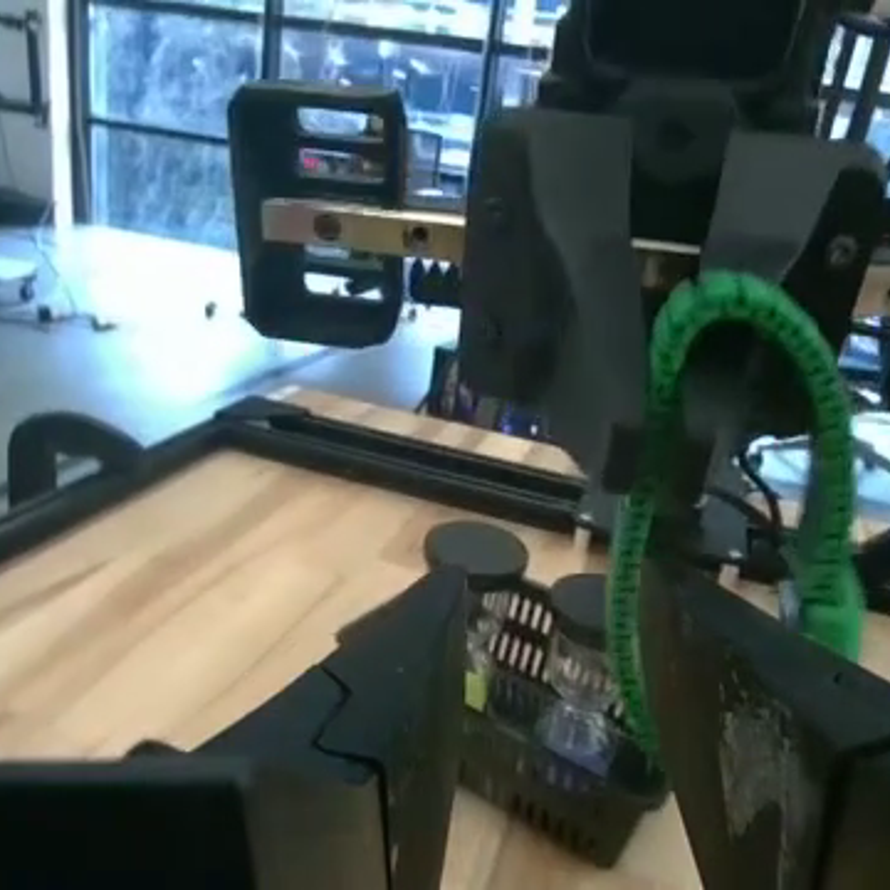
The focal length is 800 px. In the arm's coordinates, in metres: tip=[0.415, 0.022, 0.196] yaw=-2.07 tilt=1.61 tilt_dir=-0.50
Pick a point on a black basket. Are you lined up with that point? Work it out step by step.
Black basket: at (577, 804)
Going straight down, the gripper lands at: (561, 592)
Offset right in the picture ≈ 0.052 m
Offset up in the picture ≈ 0.157 m, after correcting for the viewing angle (in raw pixels, the point is below the landing spot)
Picture right, in the arm's axes = (cos(yaw), sin(yaw)) = (cos(-2.07), sin(-2.07)) = (-0.479, -0.878)
Picture up, in the arm's axes = (-sin(yaw), cos(yaw)) = (0.878, -0.479)
Move = offset right × picture right + offset up × picture up = 0.052 × (-0.479, -0.878) + 0.157 × (0.878, -0.479) = (0.113, -0.121) m
New position = tip + move = (0.415, 0.022) + (0.113, -0.121) = (0.528, -0.099) m
Length of the move = √(0.113² + (-0.121)²) = 0.166 m
Lined up (within 0.02 m)? 0.166 ≥ 0.02, so no
